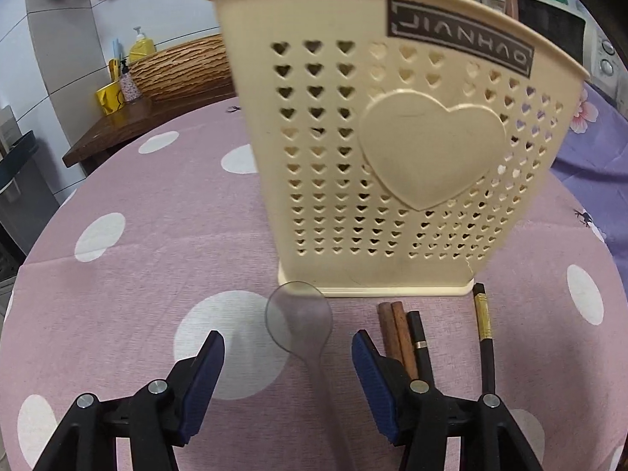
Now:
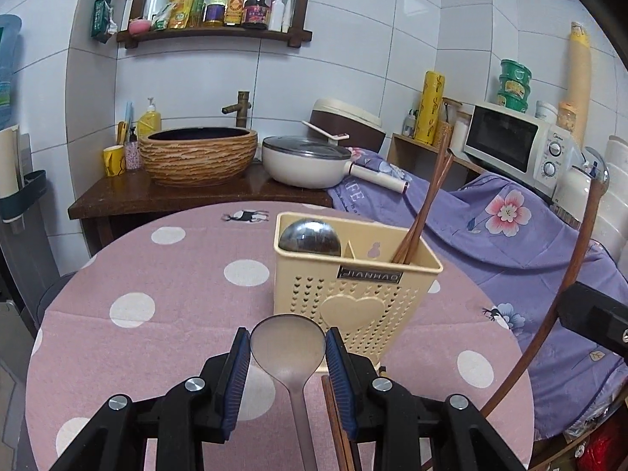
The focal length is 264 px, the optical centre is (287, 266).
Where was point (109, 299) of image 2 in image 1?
[79, 232]
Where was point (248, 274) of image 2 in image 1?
hidden
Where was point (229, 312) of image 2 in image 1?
[222, 210]
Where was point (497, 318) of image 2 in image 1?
[591, 225]
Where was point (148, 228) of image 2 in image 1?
[137, 143]
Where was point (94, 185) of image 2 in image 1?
[92, 127]
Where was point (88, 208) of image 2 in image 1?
[82, 149]
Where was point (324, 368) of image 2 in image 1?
[382, 289]
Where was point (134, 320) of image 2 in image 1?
[98, 249]
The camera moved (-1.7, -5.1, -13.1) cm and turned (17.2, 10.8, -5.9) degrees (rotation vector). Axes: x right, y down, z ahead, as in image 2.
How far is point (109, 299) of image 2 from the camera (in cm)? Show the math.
In image 1: (79, 232)
Lens distortion: too large to triangulate
Depth by eye ≈ 32.0 cm
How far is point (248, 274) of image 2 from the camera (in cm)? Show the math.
In image 1: hidden, so can't triangulate
Depth by eye ≈ 40.8 cm
